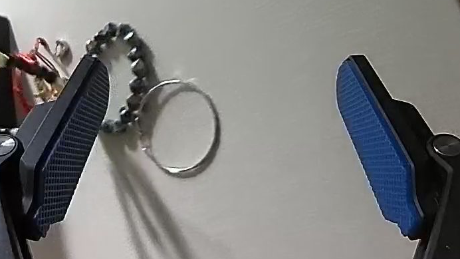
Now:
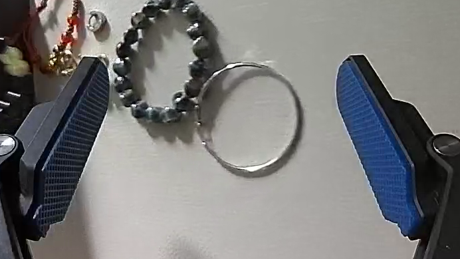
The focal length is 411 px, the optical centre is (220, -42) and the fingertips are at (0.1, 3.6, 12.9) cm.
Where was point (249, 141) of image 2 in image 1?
[179, 147]
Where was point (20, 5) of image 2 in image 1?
[2, 38]
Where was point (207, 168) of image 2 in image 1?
[149, 170]
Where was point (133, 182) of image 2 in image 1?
[93, 183]
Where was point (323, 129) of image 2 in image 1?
[235, 135]
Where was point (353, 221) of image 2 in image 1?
[268, 216]
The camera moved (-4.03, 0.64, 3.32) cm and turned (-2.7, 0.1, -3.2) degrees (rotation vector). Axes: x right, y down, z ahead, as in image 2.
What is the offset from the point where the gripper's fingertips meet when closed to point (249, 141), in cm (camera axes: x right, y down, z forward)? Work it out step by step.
Same point in image 1: (179, 147)
Lens distortion: too large to triangulate
Depth ≈ 17.2 cm
Right of the camera ≈ 1.3 cm
Down from the camera ≈ 8.3 cm
Offset = (right, down, depth) − fingertips = (1.3, 8.3, 17.2) − (0.1, 3.6, 12.9) = (1.2, 4.7, 4.3) cm
Is that point where the fingertips would close? no
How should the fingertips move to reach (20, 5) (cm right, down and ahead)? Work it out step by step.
Same point in image 1: (2, 38)
Lens distortion: too large to triangulate
Depth ≈ 26.2 cm
Right of the camera ≈ -14.0 cm
Down from the camera ≈ 3.3 cm
Offset = (right, down, depth) − fingertips = (-14.0, 3.3, 26.2) − (0.1, 3.6, 12.9) = (-14.1, -0.3, 13.3) cm
Is that point where the fingertips would close? no
